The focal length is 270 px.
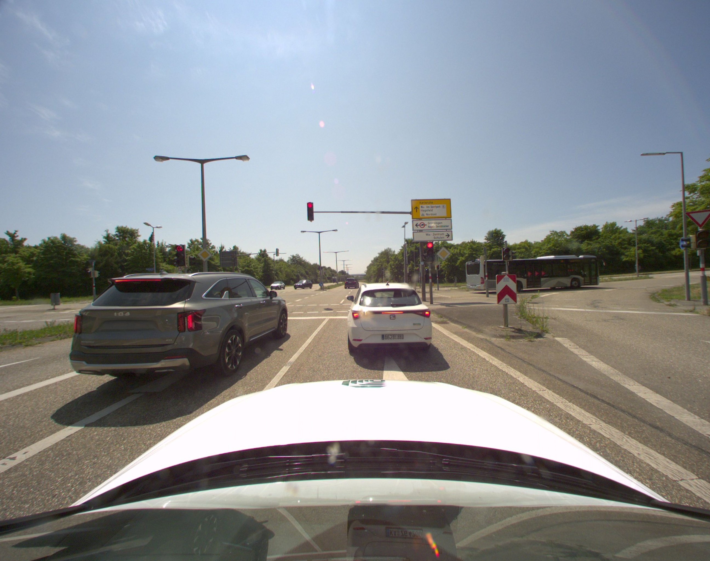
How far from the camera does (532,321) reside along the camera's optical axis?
25.9ft

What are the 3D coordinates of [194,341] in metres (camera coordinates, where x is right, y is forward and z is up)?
(-2.26, 3.62, -0.84)

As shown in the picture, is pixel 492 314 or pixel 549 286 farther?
pixel 549 286

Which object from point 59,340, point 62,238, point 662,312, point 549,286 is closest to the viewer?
point 59,340

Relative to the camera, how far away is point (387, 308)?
4877mm

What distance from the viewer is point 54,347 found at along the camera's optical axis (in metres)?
6.63

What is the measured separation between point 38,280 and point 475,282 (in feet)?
202

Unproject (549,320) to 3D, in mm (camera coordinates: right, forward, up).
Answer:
(6102, 8530, -1308)

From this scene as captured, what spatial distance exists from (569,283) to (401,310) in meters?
25.9

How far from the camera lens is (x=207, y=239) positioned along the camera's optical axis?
208ft

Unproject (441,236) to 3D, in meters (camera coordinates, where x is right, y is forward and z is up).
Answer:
(5.23, 17.03, 2.66)

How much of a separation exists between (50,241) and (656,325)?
66.1 m

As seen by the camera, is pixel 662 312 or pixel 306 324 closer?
pixel 306 324

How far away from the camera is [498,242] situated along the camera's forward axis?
54623mm

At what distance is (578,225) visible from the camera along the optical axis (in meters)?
64.0

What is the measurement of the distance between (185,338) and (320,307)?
1158cm

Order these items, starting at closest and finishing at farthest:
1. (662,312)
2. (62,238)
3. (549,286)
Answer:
(662,312) < (549,286) < (62,238)

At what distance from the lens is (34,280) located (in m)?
39.4

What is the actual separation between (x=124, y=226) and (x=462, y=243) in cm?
7362

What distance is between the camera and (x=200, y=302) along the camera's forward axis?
154 inches

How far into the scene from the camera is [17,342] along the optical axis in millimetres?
6677

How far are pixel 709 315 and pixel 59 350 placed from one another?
18988 millimetres

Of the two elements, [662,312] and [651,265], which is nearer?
[662,312]
